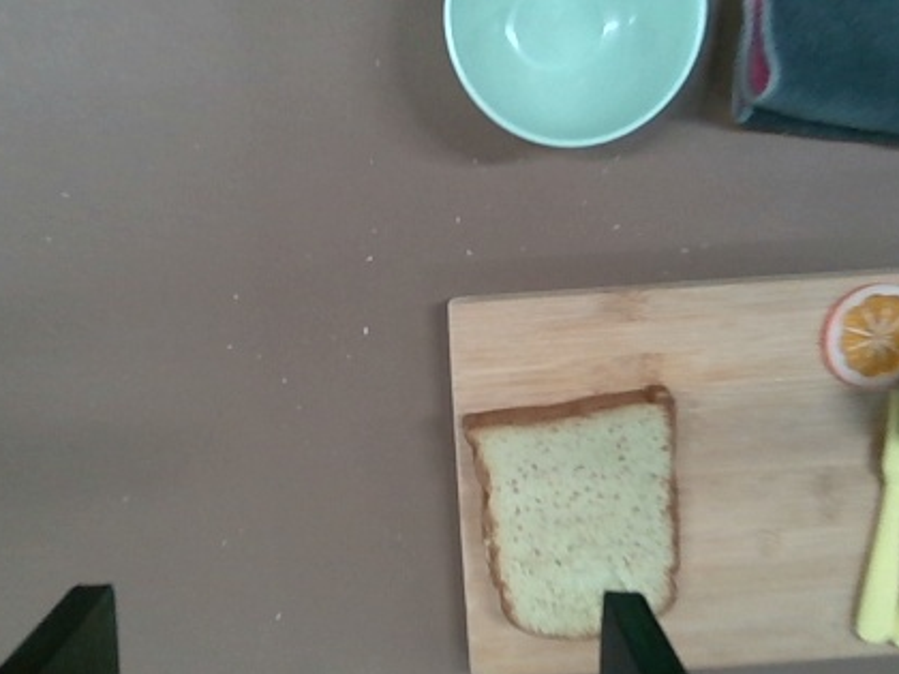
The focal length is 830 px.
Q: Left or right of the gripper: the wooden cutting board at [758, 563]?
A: The wooden cutting board at [758, 563]? right.
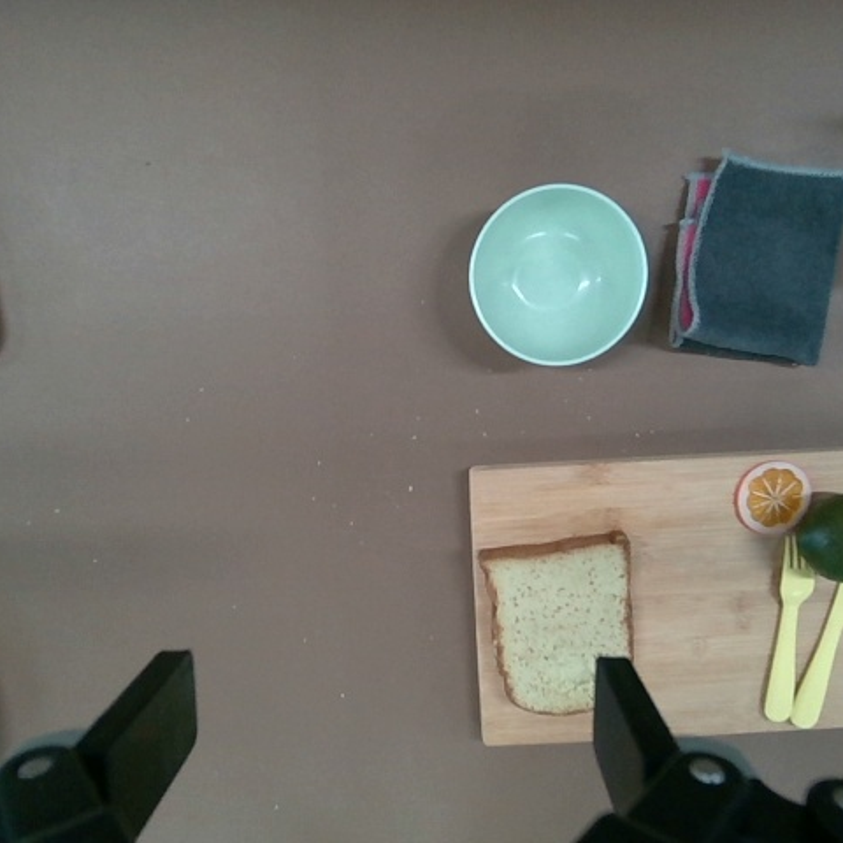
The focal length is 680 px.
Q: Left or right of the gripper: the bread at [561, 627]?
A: The bread at [561, 627]? right.
